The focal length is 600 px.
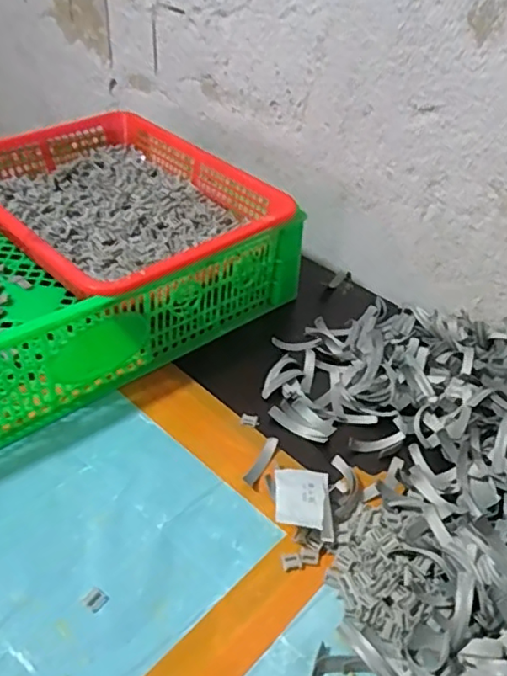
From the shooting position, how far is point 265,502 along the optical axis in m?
0.441

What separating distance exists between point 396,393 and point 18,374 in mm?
310

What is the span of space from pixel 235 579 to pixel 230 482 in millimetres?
80

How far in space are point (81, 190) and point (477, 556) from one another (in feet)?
1.770

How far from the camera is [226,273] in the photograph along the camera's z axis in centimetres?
56.3

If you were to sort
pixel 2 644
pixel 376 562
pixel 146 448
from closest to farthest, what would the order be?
pixel 2 644, pixel 376 562, pixel 146 448

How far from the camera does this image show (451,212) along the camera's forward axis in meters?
0.573

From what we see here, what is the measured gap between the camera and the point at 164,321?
53.6 cm

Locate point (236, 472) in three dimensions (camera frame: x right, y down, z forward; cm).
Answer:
(-1.2, 10.5, 45.8)

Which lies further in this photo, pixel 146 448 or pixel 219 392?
pixel 219 392

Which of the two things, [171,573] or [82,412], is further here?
[82,412]

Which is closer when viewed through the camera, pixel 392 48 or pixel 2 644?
pixel 2 644

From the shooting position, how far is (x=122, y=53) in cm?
81.5

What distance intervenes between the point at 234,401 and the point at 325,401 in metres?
0.082

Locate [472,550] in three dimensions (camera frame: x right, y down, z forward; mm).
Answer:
(146, 141, 380)

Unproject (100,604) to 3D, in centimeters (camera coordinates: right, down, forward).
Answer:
(-9.4, 16.7, 36.9)

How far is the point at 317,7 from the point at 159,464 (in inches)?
17.79

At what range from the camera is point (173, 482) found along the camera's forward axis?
0.446m

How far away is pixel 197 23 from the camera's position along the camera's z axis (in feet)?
2.291

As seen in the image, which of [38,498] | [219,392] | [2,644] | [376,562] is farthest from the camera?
[219,392]

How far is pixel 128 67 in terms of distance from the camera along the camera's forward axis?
824 mm

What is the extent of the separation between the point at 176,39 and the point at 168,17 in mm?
26

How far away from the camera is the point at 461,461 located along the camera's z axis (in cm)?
45.9
